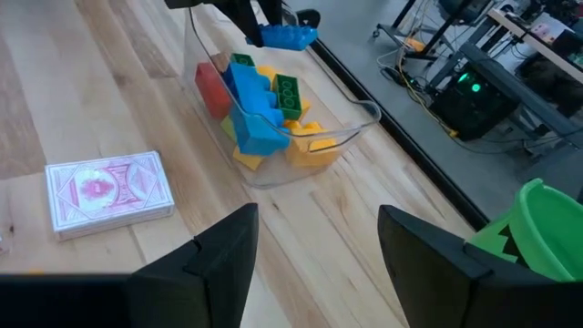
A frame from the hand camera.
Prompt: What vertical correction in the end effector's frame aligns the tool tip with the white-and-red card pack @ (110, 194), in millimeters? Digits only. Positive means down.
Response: 61

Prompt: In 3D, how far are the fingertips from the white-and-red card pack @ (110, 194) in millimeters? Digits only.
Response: 230

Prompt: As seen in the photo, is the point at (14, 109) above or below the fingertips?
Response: above

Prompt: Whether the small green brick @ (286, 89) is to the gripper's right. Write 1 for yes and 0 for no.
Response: 0

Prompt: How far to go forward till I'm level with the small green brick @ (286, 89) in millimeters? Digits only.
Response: 316

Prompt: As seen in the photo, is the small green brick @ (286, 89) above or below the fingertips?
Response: above

